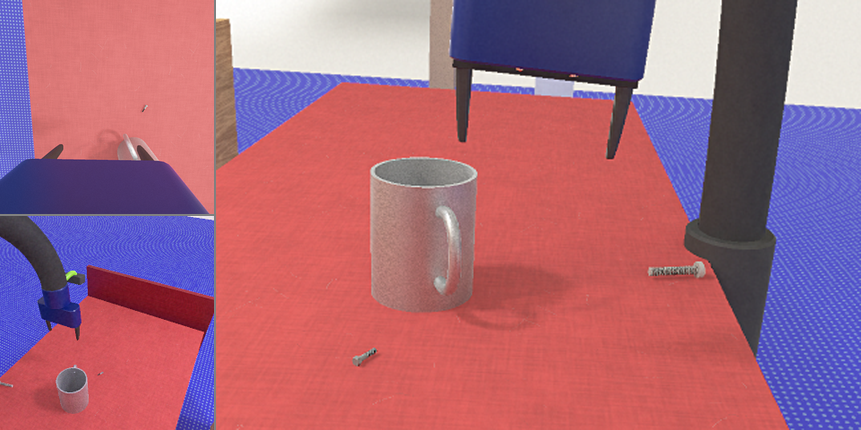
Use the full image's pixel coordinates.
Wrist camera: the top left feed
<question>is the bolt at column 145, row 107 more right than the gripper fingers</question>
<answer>Yep.</answer>
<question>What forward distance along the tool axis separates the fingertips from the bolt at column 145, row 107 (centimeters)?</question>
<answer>15.4</answer>
